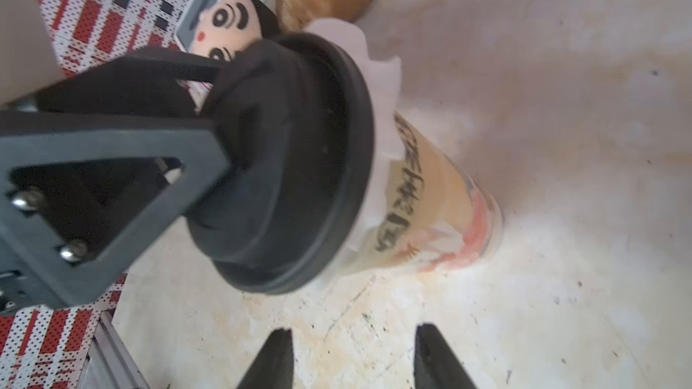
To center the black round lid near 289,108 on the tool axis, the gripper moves two centimetres to the left and five centimetres up.
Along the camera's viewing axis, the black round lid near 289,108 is ten centimetres out.
